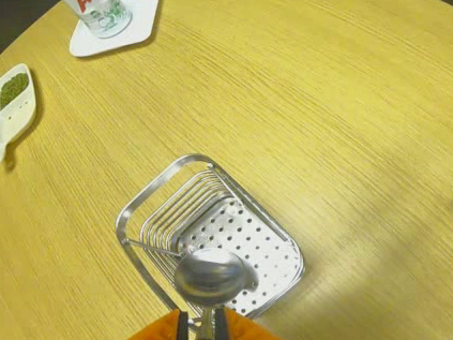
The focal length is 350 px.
| farther from lens, the white coaster @ (123, 27) or the wooden table @ (364, 132) | white coaster |
| farther from lens, pixel (78, 222) or pixel (447, 92) | pixel (78, 222) |
| farther from lens, pixel (392, 299) or pixel (249, 260) | pixel (249, 260) |
| farther from lens, pixel (308, 45) or pixel (401, 162) | pixel (308, 45) |
| range the white coaster @ (123, 27) to pixel (249, 260) (mm) | 415 |
| range to pixel (109, 255) (mm) | 309 |
| est. distance the wooden table @ (364, 132) to pixel (78, 222) (mm) | 296 |
